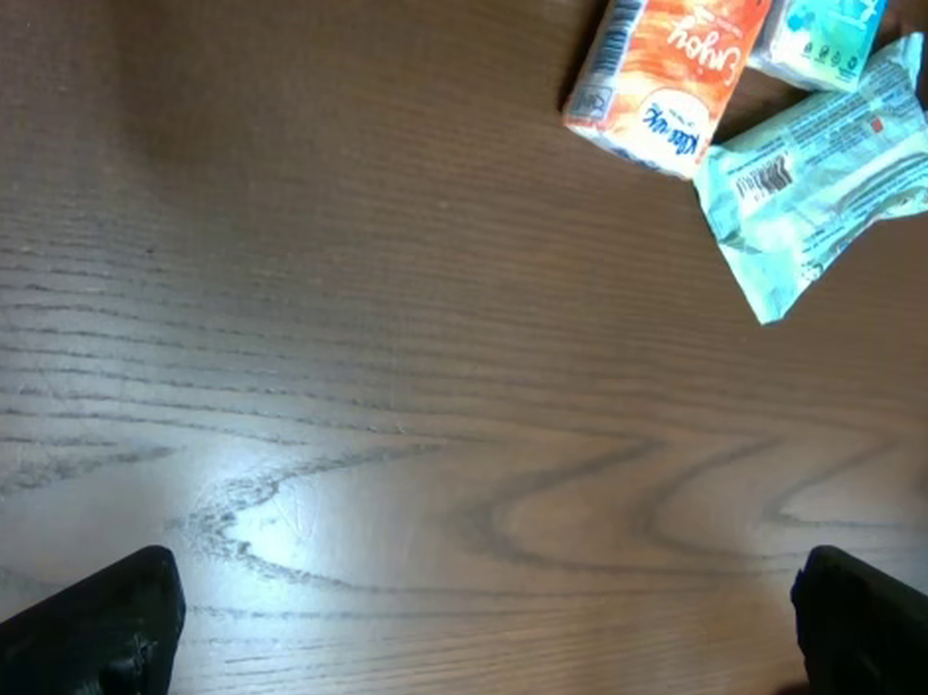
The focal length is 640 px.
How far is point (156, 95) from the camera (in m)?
0.192
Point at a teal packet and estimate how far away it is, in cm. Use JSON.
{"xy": [836, 168], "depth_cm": 26.6}
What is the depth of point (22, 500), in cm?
21.5
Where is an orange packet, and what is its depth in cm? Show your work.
Pixel: (672, 46)
Opposite edges: (598, 35), (731, 93)
Size in pixels = sqrt((731 - 598)^2 + (93 - 35)^2) = 145 px
Real size: about 5.3 cm
Distance from the camera = focal length * real size / size in pixels = 640 * 5.3 / 145 = 23.4 cm
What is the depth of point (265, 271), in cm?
22.1
